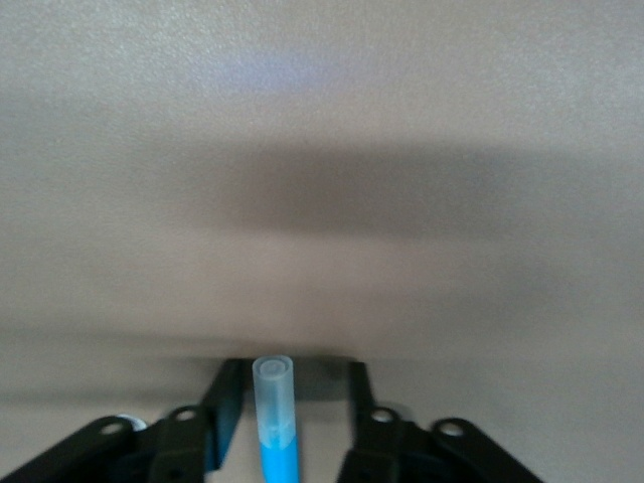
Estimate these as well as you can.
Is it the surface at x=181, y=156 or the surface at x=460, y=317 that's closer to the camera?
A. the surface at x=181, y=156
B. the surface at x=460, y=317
A.
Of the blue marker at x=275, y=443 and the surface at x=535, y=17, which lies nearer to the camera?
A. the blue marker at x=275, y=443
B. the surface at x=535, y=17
B.
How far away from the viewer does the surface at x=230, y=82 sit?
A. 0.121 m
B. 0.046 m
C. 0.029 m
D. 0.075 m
A.
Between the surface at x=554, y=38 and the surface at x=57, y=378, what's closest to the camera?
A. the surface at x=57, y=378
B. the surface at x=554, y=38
B.
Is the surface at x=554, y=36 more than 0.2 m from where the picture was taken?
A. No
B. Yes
A.
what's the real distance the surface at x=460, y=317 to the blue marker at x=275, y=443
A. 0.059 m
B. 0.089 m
B.
